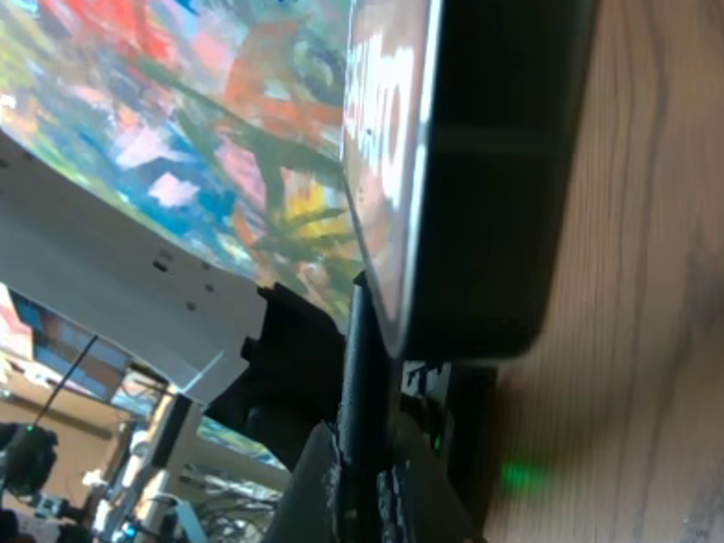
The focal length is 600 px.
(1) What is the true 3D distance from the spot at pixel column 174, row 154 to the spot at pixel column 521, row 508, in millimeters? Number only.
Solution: 1032
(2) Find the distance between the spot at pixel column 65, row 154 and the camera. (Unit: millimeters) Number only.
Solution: 1280
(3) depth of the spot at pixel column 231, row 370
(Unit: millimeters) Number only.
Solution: 329
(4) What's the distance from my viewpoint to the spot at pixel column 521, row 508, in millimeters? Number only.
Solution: 334
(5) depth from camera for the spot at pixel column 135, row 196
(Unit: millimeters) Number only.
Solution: 1350
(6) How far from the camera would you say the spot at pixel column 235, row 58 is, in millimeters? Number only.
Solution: 930
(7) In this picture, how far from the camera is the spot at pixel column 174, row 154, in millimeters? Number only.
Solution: 1181
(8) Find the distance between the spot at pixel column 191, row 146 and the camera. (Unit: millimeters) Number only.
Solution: 1150
